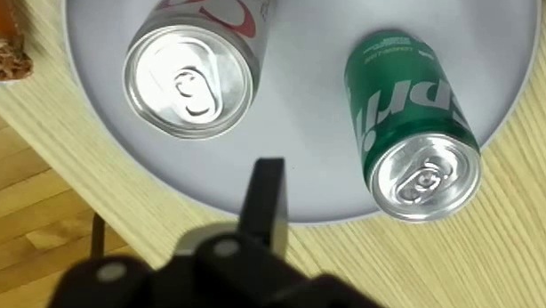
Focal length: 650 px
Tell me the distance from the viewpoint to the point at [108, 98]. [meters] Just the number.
0.392

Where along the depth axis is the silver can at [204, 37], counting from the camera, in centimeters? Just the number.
26.5

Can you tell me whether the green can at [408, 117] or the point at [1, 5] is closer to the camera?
green can at [408, 117]

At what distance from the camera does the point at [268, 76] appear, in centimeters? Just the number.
38.8

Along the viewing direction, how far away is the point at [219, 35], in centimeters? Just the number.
26.6

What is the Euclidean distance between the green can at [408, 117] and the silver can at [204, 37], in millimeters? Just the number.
98

